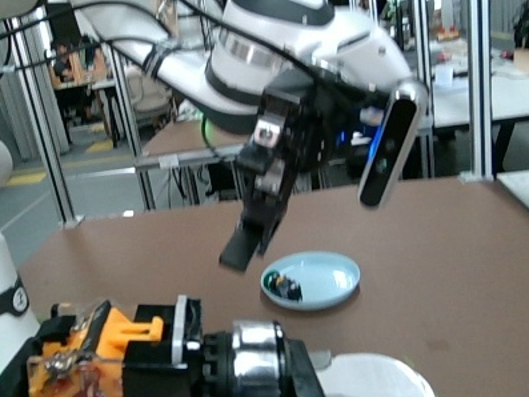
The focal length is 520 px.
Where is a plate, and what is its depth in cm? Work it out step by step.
Location: (323, 279)
Endpoints: (260, 281), (359, 281)
Size in the image = 359 - 260 = 99 px
Physical size ≈ 18.1 cm
Distance from the camera = focal length · physical size / size in the image = 520 · 18.1 / 99 = 95.1 cm
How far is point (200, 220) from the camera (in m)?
1.372
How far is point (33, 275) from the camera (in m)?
1.239
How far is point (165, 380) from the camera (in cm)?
12.3
